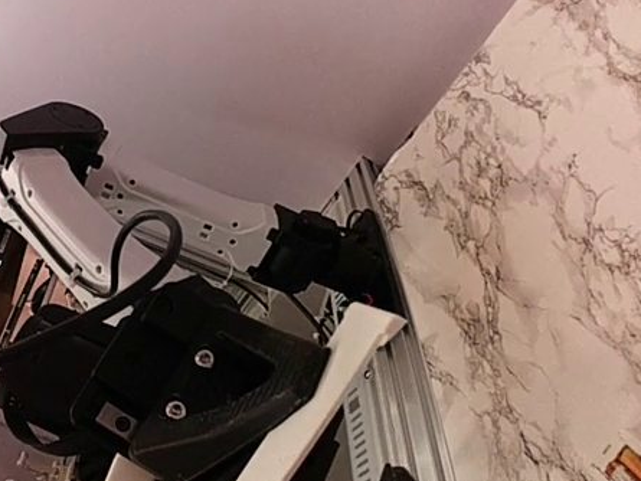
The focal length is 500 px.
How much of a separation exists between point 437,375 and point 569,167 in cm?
21.7

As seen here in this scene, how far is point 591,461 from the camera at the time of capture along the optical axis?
0.270 m

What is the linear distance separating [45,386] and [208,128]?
527mm

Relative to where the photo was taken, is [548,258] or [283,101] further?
[283,101]

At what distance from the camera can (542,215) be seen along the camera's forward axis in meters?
0.397

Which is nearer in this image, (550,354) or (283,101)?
(550,354)

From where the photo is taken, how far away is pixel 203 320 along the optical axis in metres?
0.181

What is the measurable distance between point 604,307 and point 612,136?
142 mm

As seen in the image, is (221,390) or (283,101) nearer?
(221,390)

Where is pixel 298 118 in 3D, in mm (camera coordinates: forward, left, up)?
(684, 29, 171)

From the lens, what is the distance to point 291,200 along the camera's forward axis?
783 mm

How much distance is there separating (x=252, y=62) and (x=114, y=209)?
0.299 m

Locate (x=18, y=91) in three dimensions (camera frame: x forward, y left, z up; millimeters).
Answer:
(599, 430, 218)

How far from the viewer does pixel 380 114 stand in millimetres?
689

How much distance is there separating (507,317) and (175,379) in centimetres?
30.4

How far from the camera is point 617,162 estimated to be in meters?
0.341

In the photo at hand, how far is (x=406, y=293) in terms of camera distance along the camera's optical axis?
20.61 inches

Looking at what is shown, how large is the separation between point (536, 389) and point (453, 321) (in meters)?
0.121

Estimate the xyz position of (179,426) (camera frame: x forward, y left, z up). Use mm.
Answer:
(142, 43, -58)

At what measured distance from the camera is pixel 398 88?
66.4cm

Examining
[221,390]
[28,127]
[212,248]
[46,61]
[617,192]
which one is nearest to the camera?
[221,390]

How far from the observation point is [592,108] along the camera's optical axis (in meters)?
0.379

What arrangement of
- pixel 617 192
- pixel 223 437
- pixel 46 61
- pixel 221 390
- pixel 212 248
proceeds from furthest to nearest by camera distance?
1. pixel 46 61
2. pixel 212 248
3. pixel 617 192
4. pixel 221 390
5. pixel 223 437
